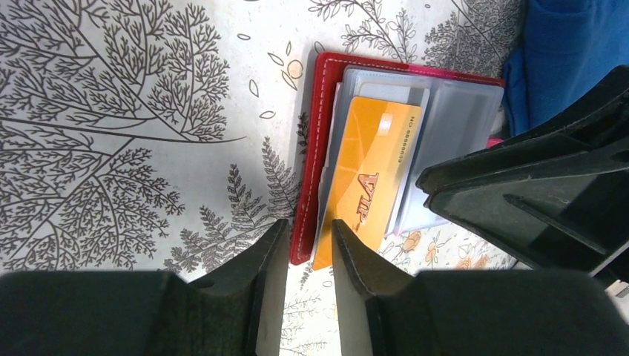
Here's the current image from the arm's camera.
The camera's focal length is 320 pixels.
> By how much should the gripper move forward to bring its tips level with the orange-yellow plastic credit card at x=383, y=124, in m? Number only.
0.035
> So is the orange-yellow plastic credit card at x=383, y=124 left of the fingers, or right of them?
right
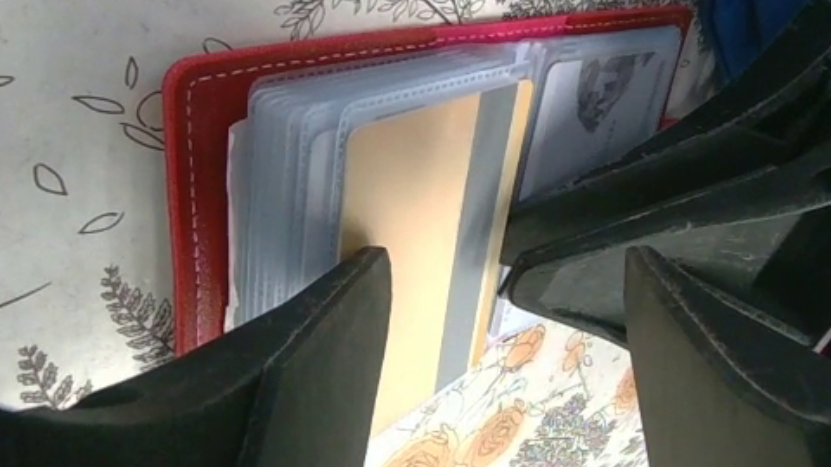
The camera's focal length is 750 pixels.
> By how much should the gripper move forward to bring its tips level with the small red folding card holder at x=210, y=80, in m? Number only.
0.007
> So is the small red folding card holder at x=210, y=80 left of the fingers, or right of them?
left
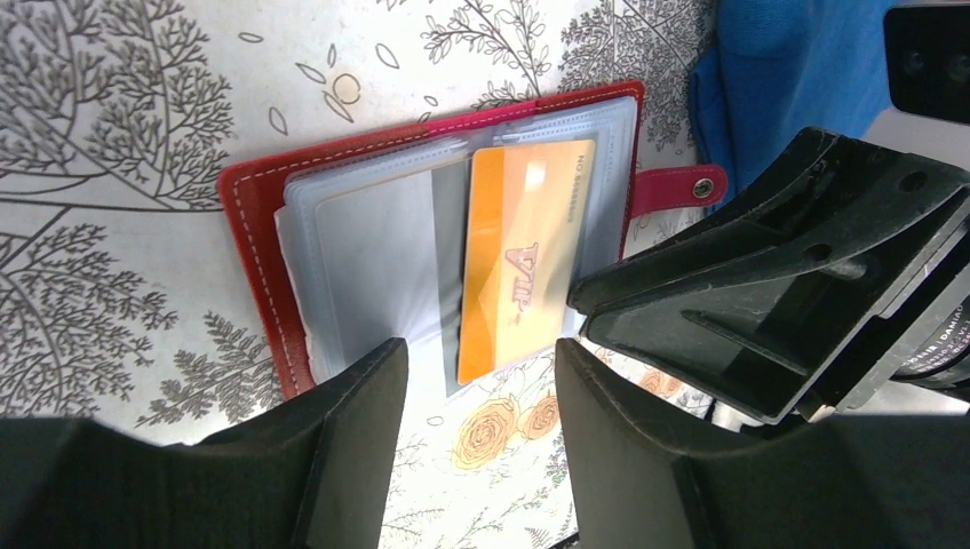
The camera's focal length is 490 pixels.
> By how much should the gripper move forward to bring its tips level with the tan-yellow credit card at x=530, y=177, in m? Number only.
0.047
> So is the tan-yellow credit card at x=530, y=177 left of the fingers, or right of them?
right
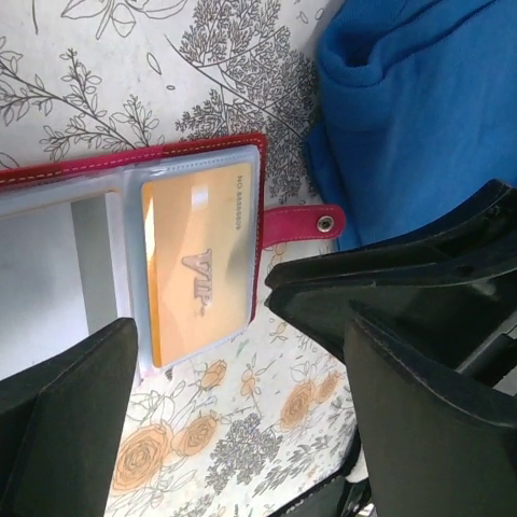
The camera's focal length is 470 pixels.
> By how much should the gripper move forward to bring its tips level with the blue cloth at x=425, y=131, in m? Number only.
0.155
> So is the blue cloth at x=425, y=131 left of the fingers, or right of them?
right
